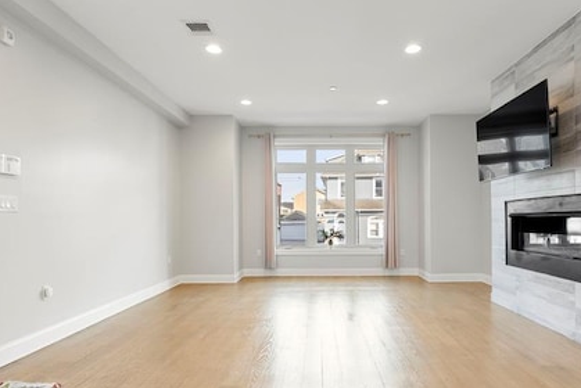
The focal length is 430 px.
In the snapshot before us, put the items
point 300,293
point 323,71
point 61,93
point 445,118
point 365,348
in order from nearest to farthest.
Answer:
point 365,348 → point 61,93 → point 323,71 → point 300,293 → point 445,118

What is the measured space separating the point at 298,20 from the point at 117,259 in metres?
3.22

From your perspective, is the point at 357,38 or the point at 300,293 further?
the point at 300,293

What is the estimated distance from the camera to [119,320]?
4462 millimetres

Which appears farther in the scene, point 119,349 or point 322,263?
point 322,263

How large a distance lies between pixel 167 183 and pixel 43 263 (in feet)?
10.3

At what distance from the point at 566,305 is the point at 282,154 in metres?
5.85

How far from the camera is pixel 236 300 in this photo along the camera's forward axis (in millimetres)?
5572

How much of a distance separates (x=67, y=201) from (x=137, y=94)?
1.93m

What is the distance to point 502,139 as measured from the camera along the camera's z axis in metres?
4.27

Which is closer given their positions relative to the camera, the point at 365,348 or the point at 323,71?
the point at 365,348

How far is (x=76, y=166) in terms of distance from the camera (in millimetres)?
4176

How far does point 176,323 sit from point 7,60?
8.51 ft

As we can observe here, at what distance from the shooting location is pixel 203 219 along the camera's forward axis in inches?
285

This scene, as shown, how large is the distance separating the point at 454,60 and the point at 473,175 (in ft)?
9.69

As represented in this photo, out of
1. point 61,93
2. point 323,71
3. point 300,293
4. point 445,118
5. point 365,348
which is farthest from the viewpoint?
point 445,118

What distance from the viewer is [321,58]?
15.2 feet

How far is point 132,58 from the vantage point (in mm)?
4752

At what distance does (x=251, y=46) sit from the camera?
432cm

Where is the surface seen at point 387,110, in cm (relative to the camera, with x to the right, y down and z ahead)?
(154, -130, 684)

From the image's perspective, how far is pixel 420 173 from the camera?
25.6 ft

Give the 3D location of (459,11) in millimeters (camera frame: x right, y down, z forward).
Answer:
(1382, -1475, 3562)

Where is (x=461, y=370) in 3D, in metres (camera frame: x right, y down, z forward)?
(1.12, 1.17, 2.72)
